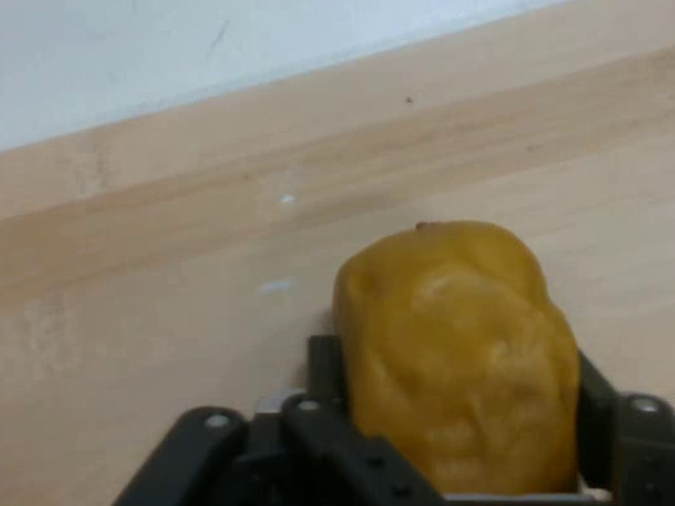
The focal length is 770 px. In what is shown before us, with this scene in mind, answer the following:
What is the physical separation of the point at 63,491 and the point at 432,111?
0.148m

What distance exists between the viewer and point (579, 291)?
21.4cm

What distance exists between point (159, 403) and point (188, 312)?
0.084 feet

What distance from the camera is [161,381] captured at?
0.211m

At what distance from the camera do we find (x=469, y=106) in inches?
9.15

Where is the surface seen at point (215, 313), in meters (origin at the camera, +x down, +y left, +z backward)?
(0.017, 0.034, -0.215)

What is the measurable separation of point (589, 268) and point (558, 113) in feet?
0.157

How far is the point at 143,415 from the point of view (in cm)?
20.8

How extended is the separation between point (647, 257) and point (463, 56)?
0.263 ft

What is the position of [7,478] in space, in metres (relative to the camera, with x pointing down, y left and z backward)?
(0.060, 0.087, -0.205)

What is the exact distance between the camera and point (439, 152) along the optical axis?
228 millimetres

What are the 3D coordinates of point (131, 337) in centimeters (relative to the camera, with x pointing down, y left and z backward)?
(2.4, 5.7, -21.5)

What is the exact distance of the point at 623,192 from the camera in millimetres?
222

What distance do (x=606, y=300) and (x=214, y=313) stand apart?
10.7cm

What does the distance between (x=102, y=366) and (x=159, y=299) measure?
0.077ft

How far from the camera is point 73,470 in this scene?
0.205 meters

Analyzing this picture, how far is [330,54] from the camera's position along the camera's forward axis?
0.260 metres

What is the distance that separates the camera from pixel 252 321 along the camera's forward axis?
0.214m
